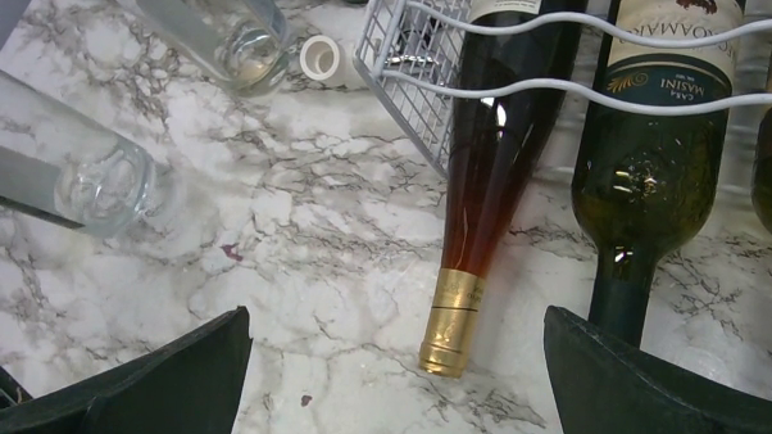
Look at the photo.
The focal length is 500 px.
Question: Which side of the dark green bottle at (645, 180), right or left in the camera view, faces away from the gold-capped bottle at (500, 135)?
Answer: right

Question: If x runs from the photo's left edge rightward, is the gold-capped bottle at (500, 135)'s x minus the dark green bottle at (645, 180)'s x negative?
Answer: yes

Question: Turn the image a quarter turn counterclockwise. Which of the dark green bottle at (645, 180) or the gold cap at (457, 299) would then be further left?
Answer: the dark green bottle

